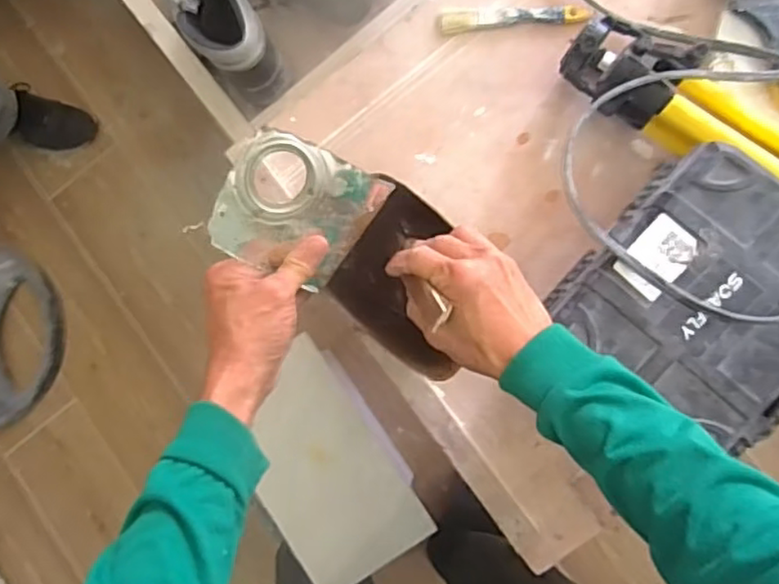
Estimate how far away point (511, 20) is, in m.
0.770
